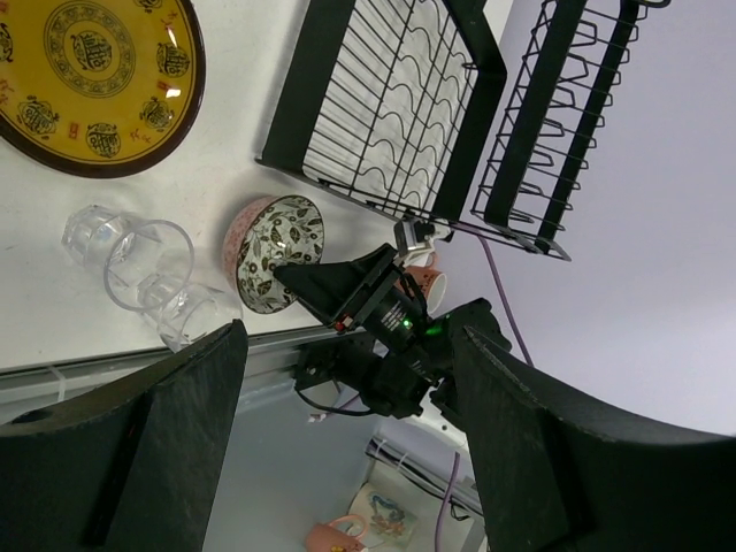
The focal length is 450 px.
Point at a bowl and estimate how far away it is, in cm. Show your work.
Pixel: (277, 230)
Opposite edges: (273, 197), (273, 312)
Size in the image = 312 - 197 = 115 px
Actual size ~ 11.4 cm
Depth = focal length * actual size / size in the image = 450 * 11.4 / 115 = 44.6 cm
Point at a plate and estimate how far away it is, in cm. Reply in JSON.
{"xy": [104, 75], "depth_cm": 29.3}
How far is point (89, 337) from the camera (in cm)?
35.2
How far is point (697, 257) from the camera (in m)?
0.711
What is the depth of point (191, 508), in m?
0.105
